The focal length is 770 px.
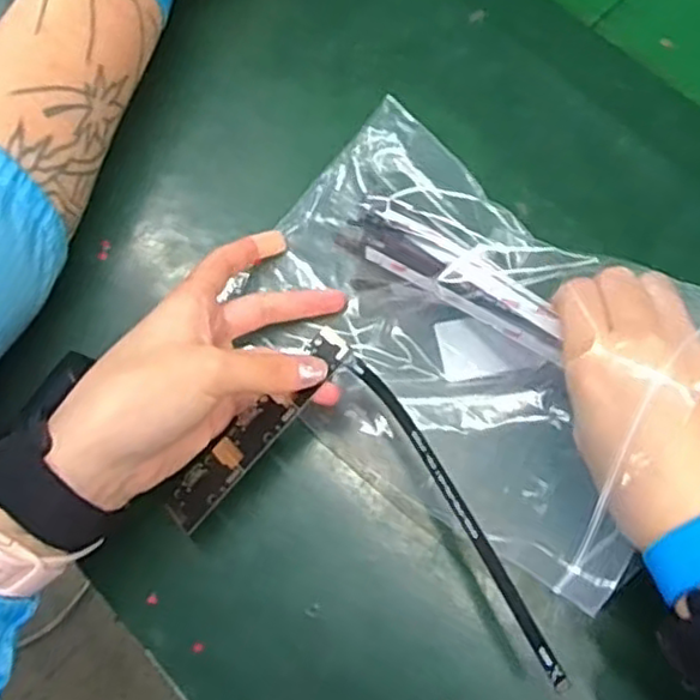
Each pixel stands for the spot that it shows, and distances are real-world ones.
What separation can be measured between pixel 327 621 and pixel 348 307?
0.15 metres

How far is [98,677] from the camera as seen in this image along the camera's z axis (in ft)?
3.54

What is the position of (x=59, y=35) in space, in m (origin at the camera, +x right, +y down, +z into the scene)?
(-0.140, -0.152, 0.374)

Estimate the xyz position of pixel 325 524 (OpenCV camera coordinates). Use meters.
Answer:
(-0.011, 0.081, 0.365)

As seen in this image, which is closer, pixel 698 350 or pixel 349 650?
pixel 698 350

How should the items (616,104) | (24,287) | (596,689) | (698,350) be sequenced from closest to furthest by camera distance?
(698,350) < (596,689) < (24,287) < (616,104)

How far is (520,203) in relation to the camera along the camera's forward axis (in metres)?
0.41

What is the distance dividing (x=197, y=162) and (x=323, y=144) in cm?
7.0

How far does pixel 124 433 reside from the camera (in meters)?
0.29

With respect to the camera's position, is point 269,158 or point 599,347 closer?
point 599,347

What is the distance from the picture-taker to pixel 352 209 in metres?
0.39

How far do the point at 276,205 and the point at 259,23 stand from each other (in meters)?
0.12

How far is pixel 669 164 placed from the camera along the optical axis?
402 mm

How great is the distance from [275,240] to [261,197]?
0.03 m

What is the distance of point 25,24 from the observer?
0.37 m

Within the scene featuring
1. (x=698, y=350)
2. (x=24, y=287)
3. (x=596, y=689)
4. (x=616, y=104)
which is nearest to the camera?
(x=698, y=350)

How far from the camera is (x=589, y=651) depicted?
0.34 metres

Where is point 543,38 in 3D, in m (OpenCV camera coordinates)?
(0.112, -0.181, 0.436)

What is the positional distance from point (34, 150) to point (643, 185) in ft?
1.00

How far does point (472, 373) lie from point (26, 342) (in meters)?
0.23

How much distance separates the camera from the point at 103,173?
42.2 centimetres

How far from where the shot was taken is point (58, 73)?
37.2cm
